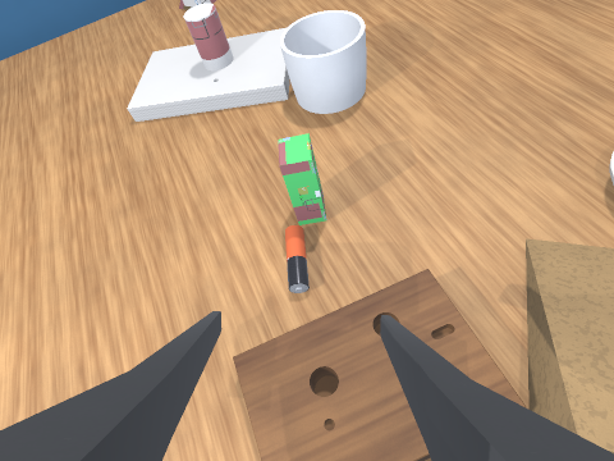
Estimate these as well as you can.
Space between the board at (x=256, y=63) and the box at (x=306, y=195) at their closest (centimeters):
14
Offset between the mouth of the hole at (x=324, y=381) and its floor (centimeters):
2
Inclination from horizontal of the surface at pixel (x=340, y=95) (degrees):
86
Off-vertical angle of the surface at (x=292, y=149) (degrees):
90
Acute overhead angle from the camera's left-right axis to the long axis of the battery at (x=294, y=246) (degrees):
85
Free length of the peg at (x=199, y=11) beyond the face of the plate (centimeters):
6
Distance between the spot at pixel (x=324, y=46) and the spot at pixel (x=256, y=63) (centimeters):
8
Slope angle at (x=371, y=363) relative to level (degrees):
0
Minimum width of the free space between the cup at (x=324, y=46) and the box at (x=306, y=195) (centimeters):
10
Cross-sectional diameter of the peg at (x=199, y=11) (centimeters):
3
